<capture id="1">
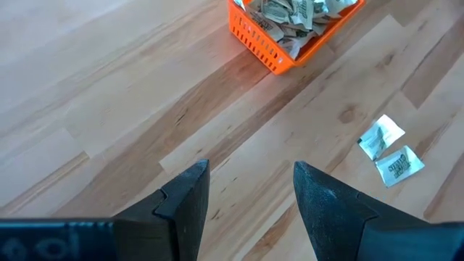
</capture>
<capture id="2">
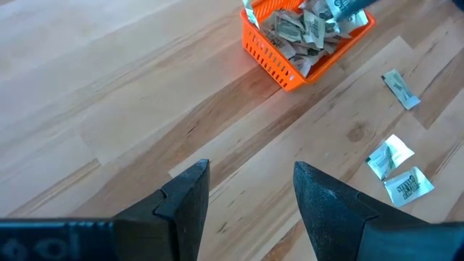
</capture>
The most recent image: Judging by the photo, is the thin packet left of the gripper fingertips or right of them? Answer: Right.
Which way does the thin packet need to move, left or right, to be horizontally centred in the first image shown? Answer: Left.
